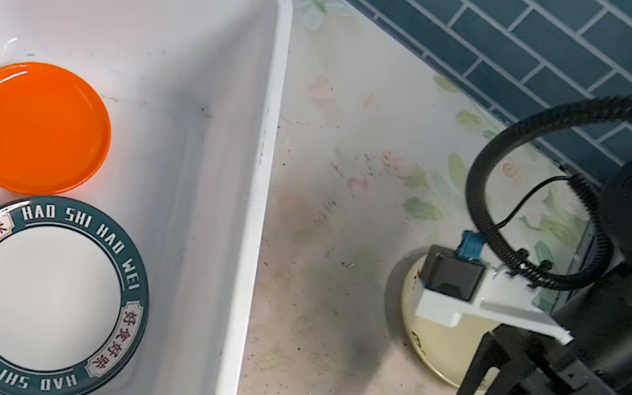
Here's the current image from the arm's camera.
I want to know how far the spot at (291, 308) is from the camera.
Answer: ~20 inches
I want to know how far the spot at (407, 221) is from the camera.
Answer: ~25 inches
I want to know how far the spot at (181, 124) is from the camera.
Answer: ~21 inches
I want to know how far the spot at (370, 49) is from the camera.
Answer: ~29 inches
I want to know how far the spot at (134, 107) is from the camera.
Answer: ~21 inches
I want to know how far the spot at (331, 153) is from the camera.
Answer: ~24 inches
Estimate the real-world distance between the spot at (331, 153) and the spot at (371, 86).
Answer: ~5 inches
depth of the spot at (371, 86)
Answer: ~28 inches
